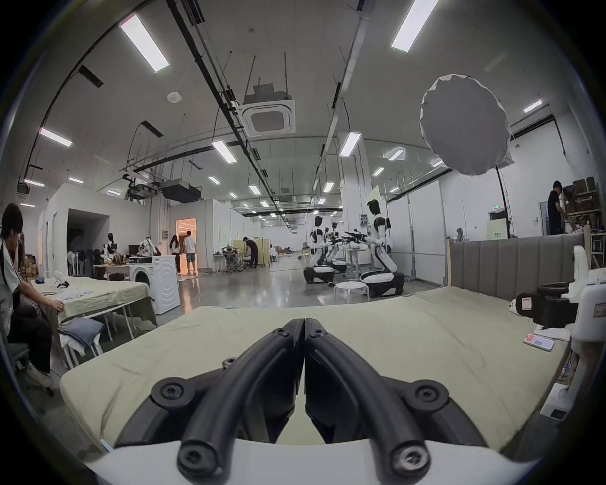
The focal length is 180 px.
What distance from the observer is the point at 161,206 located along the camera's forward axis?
5991mm

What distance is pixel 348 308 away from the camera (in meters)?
1.054

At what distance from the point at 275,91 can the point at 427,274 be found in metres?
5.891

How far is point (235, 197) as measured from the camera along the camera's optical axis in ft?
27.819

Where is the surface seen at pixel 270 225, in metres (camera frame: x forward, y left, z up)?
(8.367, 1.546, 0.860)

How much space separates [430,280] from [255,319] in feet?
10.362

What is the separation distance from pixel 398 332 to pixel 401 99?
644.3 centimetres

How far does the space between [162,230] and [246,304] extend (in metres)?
6.186

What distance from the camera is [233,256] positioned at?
6632mm

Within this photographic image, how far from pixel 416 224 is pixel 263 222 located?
6756mm

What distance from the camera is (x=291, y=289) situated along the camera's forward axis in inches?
147.89

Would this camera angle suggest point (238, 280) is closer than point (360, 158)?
Yes

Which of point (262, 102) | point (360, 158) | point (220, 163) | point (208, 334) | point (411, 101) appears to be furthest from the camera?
point (220, 163)

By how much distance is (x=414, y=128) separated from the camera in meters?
5.271

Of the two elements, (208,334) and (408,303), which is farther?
(408,303)

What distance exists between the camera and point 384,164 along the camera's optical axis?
7.820 metres

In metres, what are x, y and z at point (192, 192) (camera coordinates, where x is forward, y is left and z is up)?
(6.130, 4.428, 2.031)

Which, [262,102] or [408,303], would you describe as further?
[262,102]

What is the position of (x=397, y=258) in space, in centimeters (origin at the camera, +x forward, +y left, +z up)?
(396.6, -228.7, -36.4)

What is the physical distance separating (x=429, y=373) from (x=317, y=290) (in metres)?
3.231

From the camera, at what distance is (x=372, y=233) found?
9.236 feet

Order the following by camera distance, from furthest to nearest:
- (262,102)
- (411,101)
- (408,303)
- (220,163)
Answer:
(220,163), (411,101), (262,102), (408,303)

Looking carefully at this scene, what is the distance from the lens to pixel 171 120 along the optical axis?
151.99 inches
